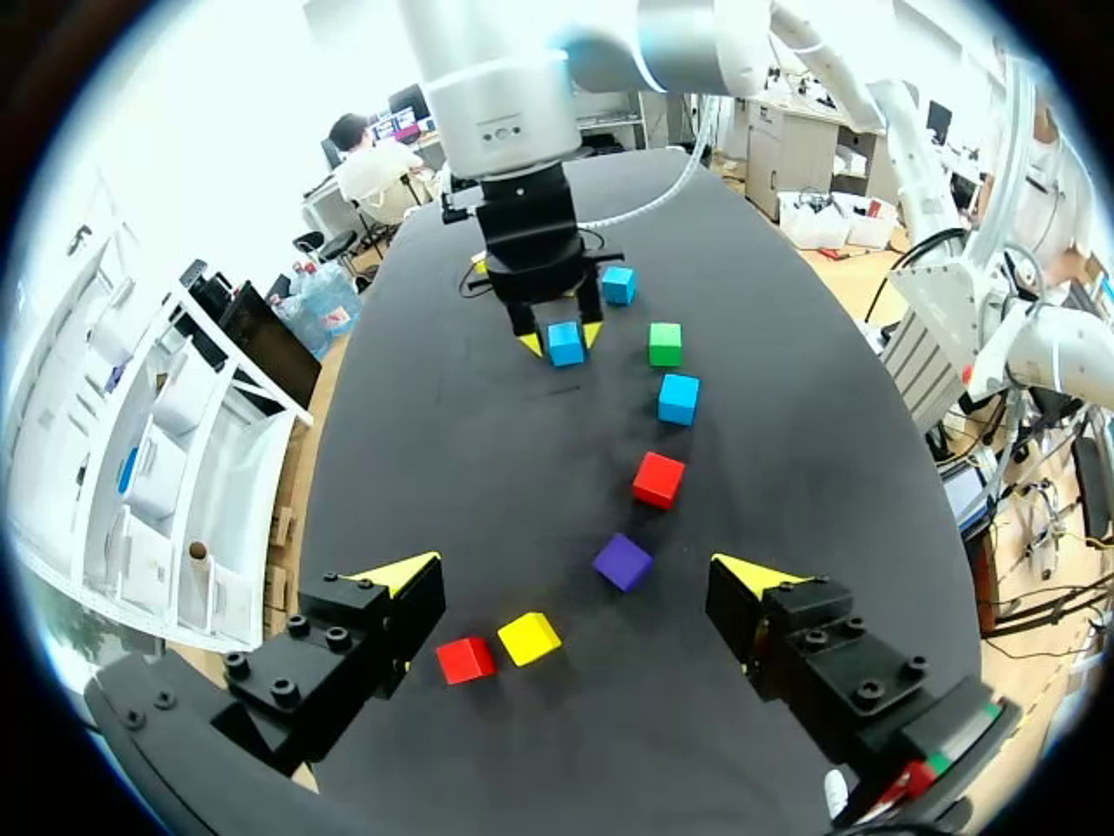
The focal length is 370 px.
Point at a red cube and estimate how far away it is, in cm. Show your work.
Position in the image: (658, 479)
Opposite edges: (649, 504), (666, 456)
Size in pixels = √((666 − 649)² + (504 − 456)²) = 51 px
Actual size ≈ 3.8 cm
Distance = focal length × actual size / size in pixels = 370 × 3.8 / 51 = 27.6 cm
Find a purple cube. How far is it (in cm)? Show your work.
Position in the image: (622, 561)
Opposite edges: (607, 581), (638, 545)
Size in pixels = √((638 − 607)² + (581 − 545)²) = 48 px
Actual size ≈ 3.2 cm
Distance = focal length × actual size / size in pixels = 370 × 3.2 / 48 = 24.7 cm
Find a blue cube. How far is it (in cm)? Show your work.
Position in the image: (677, 399)
Opposite edges: (674, 423), (682, 375)
Size in pixels = √((682 − 674)² + (423 − 375)²) = 49 px
Actual size ≈ 4.2 cm
Distance = focal length × actual size / size in pixels = 370 × 4.2 / 49 = 31.7 cm
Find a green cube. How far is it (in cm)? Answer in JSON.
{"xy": [664, 342], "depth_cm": 32.7}
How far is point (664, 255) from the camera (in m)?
0.445
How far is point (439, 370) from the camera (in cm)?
40.6
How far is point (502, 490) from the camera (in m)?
0.313
